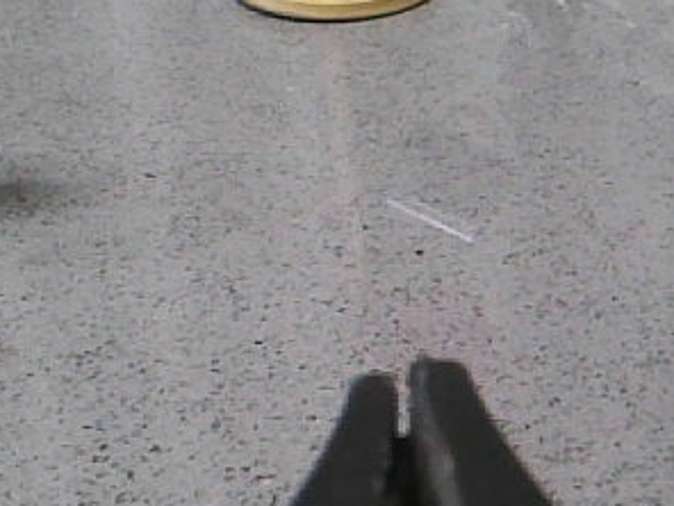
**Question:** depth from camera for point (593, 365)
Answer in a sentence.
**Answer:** I'd estimate 0.349 m.

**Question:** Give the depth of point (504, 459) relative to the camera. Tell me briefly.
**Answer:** 0.094 m or so.

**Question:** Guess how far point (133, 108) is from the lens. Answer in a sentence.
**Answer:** It's roughly 0.521 m from the lens.

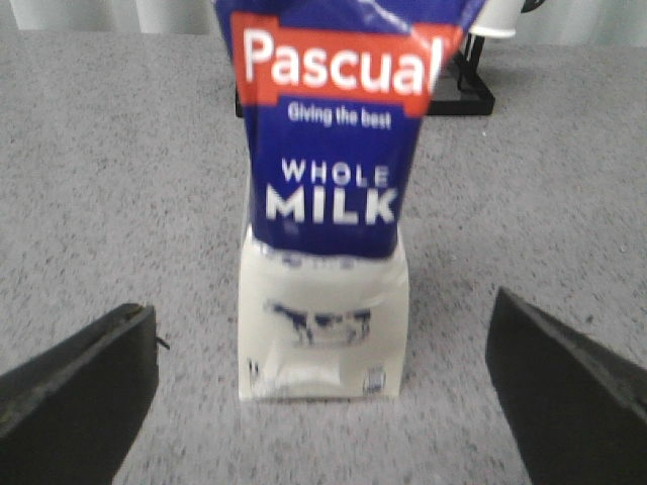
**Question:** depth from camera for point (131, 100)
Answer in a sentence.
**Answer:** I'd estimate 0.443 m.

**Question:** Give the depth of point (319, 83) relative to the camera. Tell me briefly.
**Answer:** 0.121 m or so.

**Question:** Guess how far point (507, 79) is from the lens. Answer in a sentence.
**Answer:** It's roughly 0.510 m from the lens.

